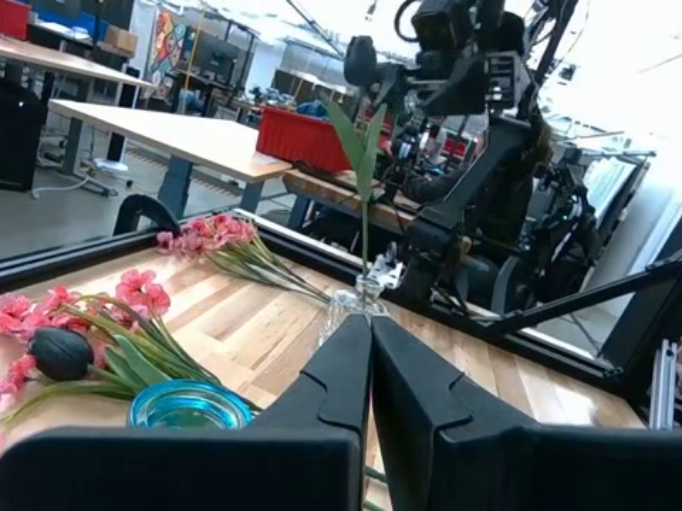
(1) Let me check the distance from the surface at 448,259 to the surface at 628,117. (in centimetres)
Solution: 517.7 cm.
(2) Between the surface at 320,171 and the surface at 456,396, what's the distance? (in centimetres)
Solution: 208.7 cm.
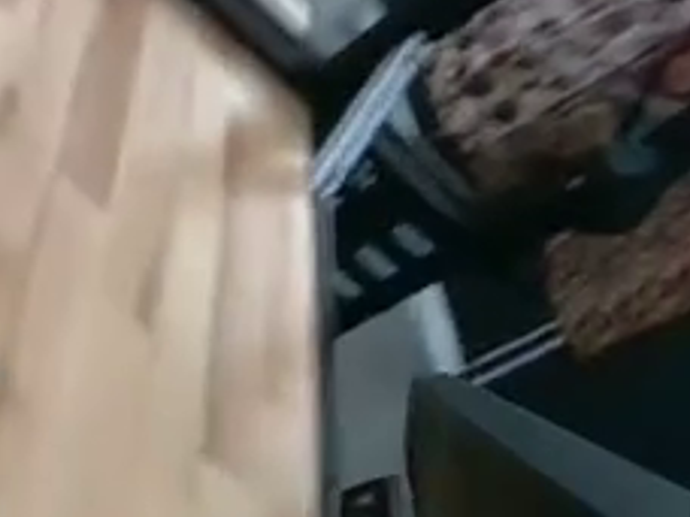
(3) Let me check the distance from the surface at 337,95 to the surface at 500,303. (in centimetres)
Solution: 240.4 cm.
(4) Between the surface at 624,80 and the surface at 110,164, what's the distance? (in centimetres)
Solution: 295.0 cm.
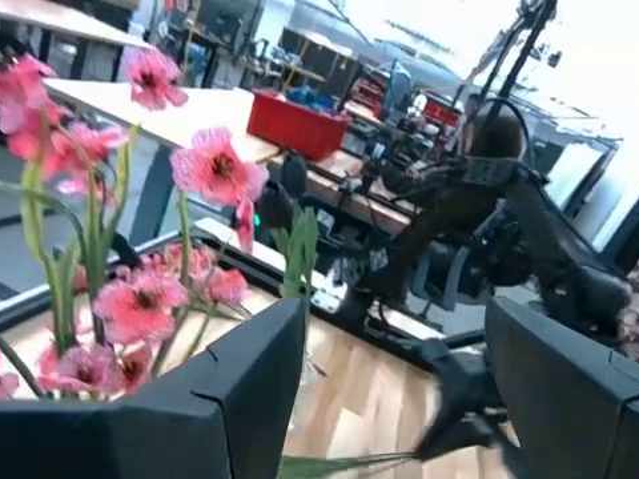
(5) Let me check the distance from the surface at 619,129 to the surface at 633,413. (in centimetres)
Solution: 585.2 cm.
(6) Between the surface at 396,39 and the surface at 495,326, what's the distance? (in centimetres)
Solution: 528.1 cm.
